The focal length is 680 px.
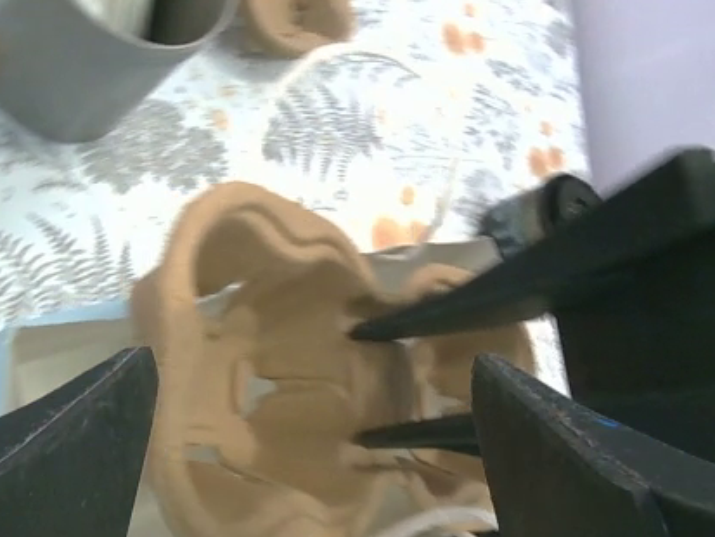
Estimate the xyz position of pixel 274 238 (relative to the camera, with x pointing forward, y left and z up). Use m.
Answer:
(0.201, 0.025, 0.009)

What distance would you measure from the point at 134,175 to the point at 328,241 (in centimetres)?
31.7

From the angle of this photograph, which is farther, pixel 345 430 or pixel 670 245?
pixel 345 430

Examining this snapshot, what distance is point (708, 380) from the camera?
183 millimetres

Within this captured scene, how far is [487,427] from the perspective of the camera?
13.7 centimetres

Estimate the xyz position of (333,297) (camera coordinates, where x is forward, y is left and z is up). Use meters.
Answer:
(0.238, 0.009, -0.010)

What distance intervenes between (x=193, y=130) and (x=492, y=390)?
0.45 m

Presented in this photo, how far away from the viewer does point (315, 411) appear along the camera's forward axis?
0.759 ft

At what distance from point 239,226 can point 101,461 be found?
90 mm

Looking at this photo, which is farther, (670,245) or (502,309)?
(502,309)

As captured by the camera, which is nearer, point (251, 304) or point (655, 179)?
point (655, 179)

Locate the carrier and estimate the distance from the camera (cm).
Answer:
[270,368], 23.8 cm

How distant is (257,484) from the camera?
201mm

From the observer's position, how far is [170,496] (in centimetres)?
14.9

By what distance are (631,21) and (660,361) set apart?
0.85 m

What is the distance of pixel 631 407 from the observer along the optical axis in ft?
0.60

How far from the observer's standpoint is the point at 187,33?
41.8 cm

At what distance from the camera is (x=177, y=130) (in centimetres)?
52.1
